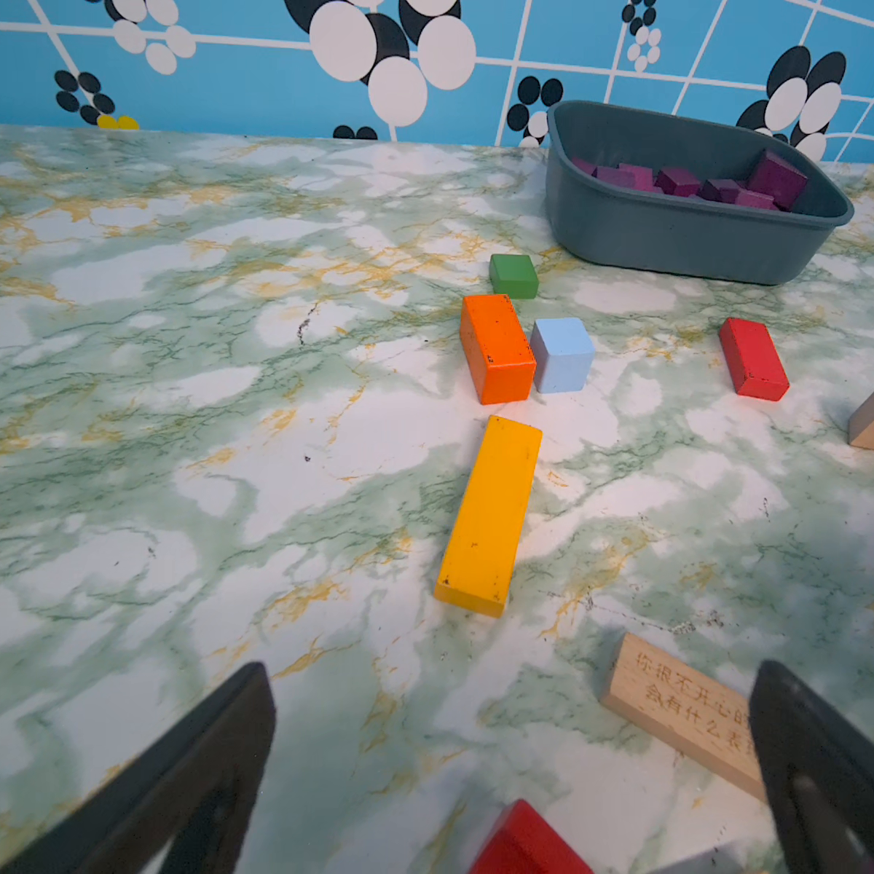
If the image is covered over from the bottom upward, is the yellow bar hidden before the orange block located at x=490, y=329?
yes

Turn the image a quarter turn counterclockwise. Which of the yellow bar or the engraved tan block located at x=675, y=702 would then be further right?
the engraved tan block

Is the engraved tan block located at x=675, y=702's pixel x-coordinate less than half the image width?
no

If a fog effect that thickens with distance were added to this image, which of the purple brick located at x=777, y=180 or the engraved tan block located at x=675, y=702 would look more washed out?
the purple brick

If depth keying removed only the more distant of the purple brick located at x=777, y=180 and the yellow bar, would the yellow bar disappear from the picture?
no

To start with the leftmost of the two items in the image, which should the arm pick up, the orange block located at x=490, y=329 or the purple brick located at x=777, y=180?
the orange block

